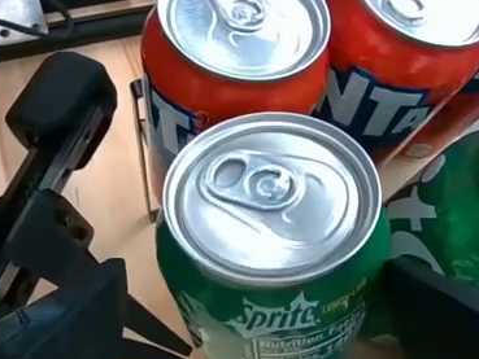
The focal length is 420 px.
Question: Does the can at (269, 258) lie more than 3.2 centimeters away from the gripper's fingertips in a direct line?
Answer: Nope.

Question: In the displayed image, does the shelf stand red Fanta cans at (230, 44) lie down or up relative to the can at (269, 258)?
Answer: Up.

